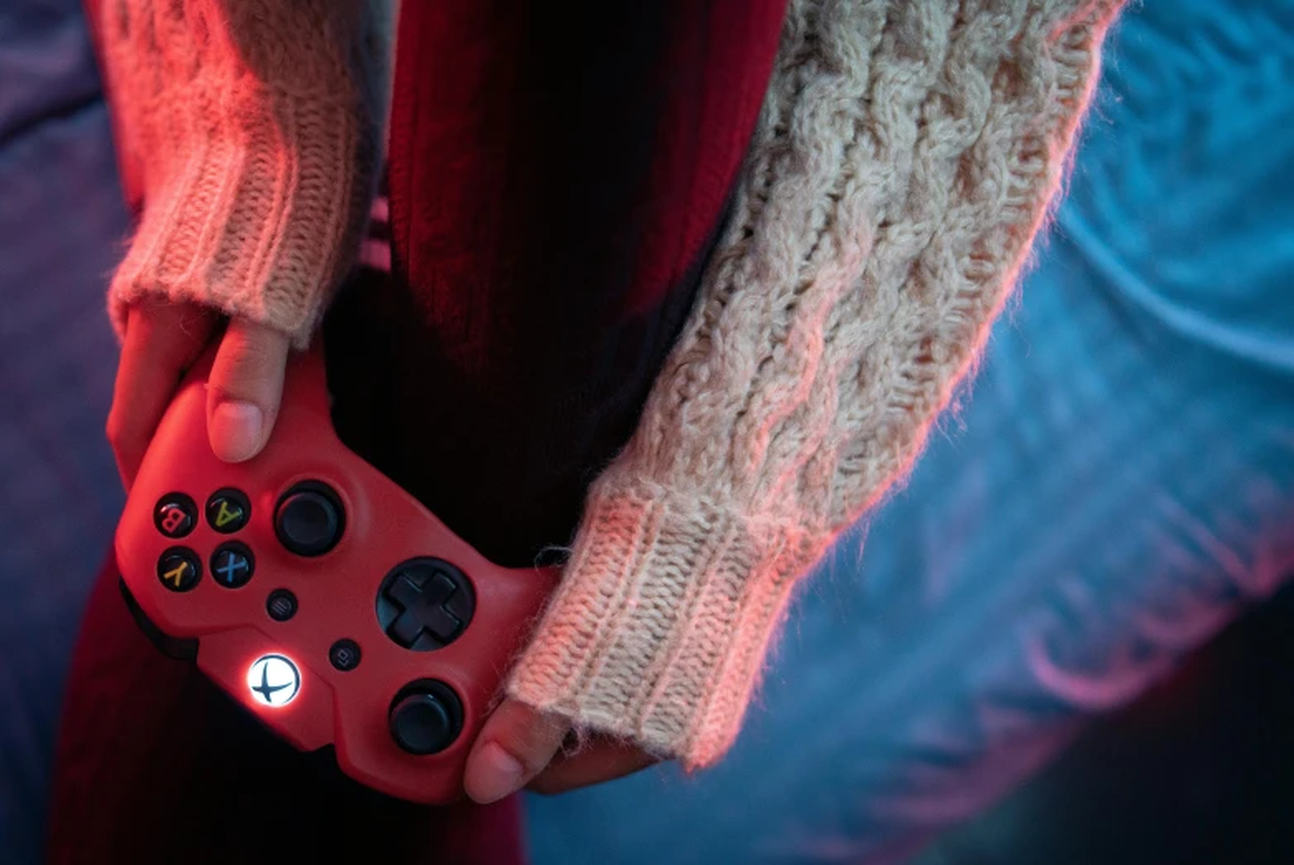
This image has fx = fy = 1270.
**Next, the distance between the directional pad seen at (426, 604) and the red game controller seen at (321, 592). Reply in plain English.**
Looks like 2.8 cm.

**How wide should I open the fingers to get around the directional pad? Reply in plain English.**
I'd estimate 2.6 cm.

